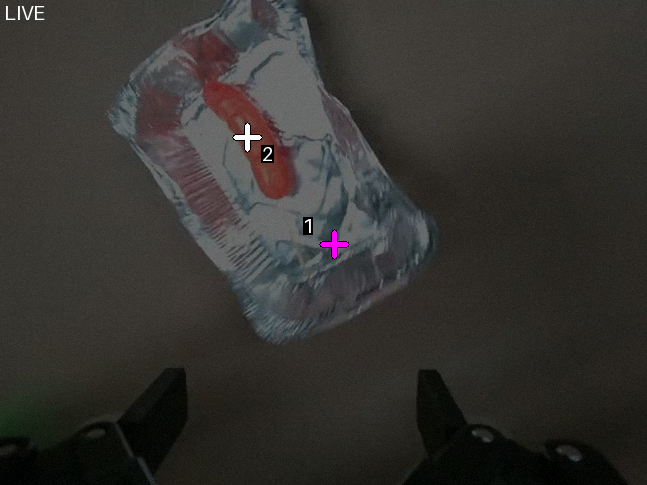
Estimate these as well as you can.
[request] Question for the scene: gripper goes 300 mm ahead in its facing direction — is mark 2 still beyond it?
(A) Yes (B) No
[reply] (B) No
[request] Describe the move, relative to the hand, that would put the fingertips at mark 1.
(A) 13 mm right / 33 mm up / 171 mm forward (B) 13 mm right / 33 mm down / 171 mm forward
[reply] (A) 13 mm right / 33 mm up / 171 mm forward
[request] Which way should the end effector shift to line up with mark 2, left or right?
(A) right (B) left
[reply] (B) left
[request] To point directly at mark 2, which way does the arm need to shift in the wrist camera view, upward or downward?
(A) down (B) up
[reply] (B) up
